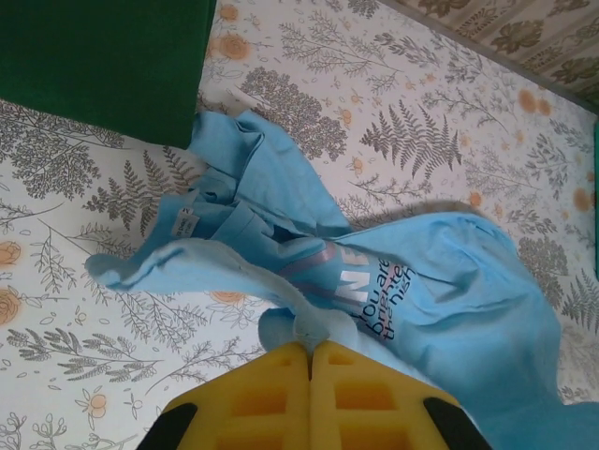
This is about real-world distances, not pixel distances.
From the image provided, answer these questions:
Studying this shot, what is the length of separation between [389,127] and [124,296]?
34.2 centimetres

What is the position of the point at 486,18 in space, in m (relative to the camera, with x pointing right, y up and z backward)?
(0.262, 0.295, -0.515)

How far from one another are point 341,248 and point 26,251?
10.32 inches

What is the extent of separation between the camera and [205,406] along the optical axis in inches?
2.44

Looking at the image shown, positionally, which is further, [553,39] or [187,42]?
[553,39]

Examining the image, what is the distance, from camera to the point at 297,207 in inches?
14.25

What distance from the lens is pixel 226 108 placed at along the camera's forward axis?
0.36 m

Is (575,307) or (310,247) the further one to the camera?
(575,307)

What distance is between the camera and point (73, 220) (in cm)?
29.7

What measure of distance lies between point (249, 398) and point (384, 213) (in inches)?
14.51

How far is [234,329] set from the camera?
33.5cm

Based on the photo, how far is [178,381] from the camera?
310mm

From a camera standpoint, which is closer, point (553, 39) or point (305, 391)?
point (305, 391)

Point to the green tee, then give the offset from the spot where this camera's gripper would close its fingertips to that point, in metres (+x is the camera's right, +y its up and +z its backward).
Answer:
[103,56], offset (-0.159, 0.167, -0.190)

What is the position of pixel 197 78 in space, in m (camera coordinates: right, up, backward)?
(-0.094, 0.130, -0.321)

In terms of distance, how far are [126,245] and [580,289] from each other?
62.2 centimetres

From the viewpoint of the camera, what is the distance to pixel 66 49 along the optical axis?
0.27m

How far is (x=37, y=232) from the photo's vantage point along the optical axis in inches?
11.26
